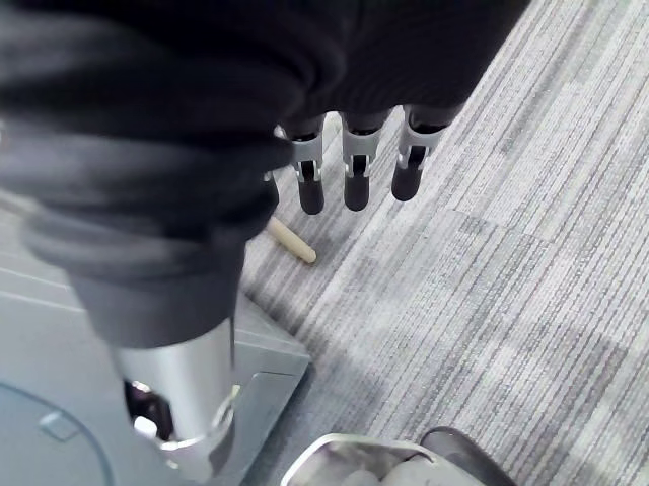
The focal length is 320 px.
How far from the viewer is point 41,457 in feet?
0.701

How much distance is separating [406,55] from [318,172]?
0.095 metres

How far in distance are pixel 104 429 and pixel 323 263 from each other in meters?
0.349

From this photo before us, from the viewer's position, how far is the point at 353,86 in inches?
3.17

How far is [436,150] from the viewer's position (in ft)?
1.650

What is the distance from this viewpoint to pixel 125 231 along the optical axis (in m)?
0.052

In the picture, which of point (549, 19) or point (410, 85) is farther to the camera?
point (549, 19)

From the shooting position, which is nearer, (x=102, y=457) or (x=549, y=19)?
(x=102, y=457)

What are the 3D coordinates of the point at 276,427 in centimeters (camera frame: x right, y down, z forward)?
(-4.5, 23.3, 44.1)

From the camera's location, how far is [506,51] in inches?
20.00

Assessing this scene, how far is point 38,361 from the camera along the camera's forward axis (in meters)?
0.196

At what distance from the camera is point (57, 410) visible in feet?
0.696

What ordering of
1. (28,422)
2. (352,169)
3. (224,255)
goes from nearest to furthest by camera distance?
(224,255) < (352,169) < (28,422)

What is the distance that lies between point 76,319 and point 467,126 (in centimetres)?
54.3

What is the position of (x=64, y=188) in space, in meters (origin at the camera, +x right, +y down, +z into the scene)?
(-0.036, -0.010, 0.047)

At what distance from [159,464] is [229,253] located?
0.316 m

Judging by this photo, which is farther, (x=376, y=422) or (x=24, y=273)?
(x=376, y=422)

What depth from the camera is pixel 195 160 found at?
0.159 feet

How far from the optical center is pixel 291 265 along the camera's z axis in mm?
546

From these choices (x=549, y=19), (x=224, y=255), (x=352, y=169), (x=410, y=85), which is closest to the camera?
(x=224, y=255)

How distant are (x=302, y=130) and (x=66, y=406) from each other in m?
0.237

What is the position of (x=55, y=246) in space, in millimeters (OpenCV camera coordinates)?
(-42, -2, 53)

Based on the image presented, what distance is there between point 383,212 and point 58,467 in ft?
1.518
